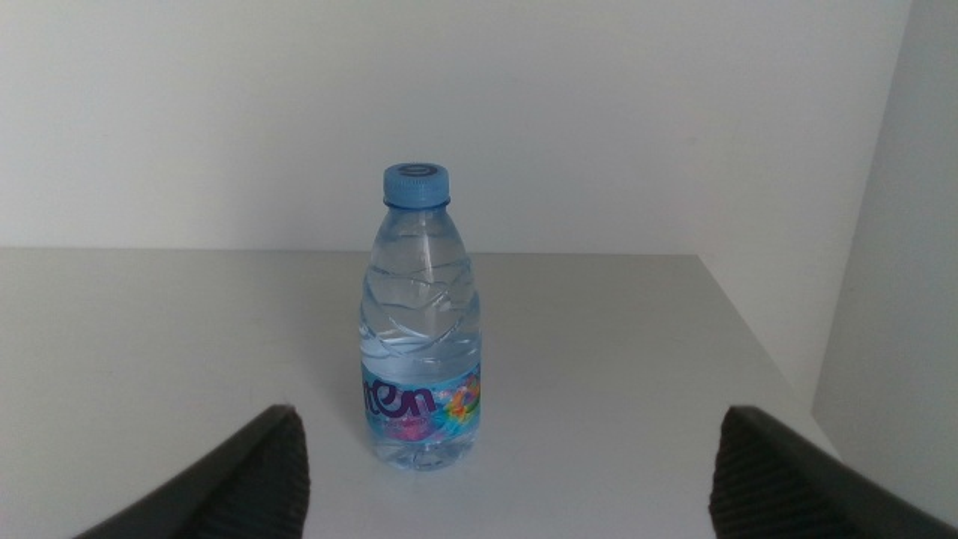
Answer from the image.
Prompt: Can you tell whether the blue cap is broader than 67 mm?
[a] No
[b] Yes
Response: [a]

